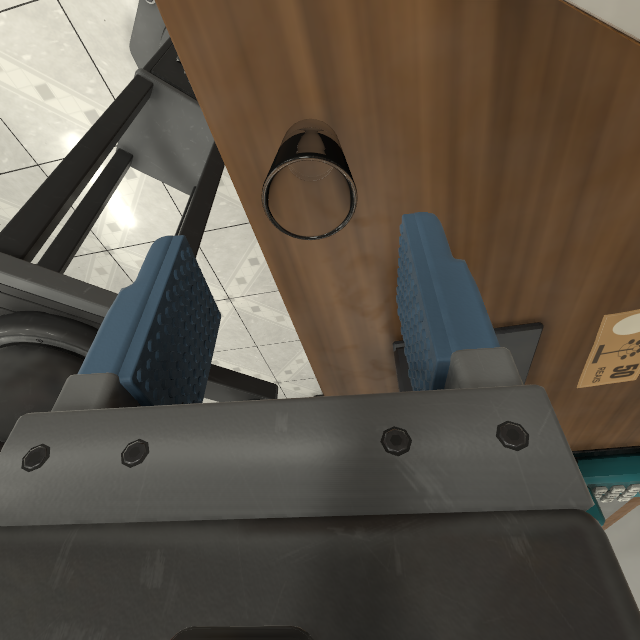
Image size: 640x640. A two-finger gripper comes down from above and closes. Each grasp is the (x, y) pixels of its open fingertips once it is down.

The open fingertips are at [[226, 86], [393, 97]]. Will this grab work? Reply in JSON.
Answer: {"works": false, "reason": "slips"}

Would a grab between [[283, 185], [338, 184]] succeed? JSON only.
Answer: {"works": false, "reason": "too_narrow"}

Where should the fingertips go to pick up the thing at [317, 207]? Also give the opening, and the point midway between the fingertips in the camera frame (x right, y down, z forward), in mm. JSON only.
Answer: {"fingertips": [[247, 168], [373, 173]], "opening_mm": 71, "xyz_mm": [-5, -84, 221]}

